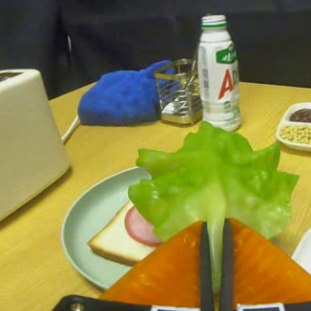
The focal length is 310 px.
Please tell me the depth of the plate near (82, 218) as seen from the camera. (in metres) 0.323
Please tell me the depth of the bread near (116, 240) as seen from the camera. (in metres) 0.279
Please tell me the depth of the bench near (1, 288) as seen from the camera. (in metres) 0.271
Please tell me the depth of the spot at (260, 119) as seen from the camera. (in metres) 0.523
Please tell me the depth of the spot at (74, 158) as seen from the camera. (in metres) 0.499
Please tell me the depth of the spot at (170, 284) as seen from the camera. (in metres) 0.101
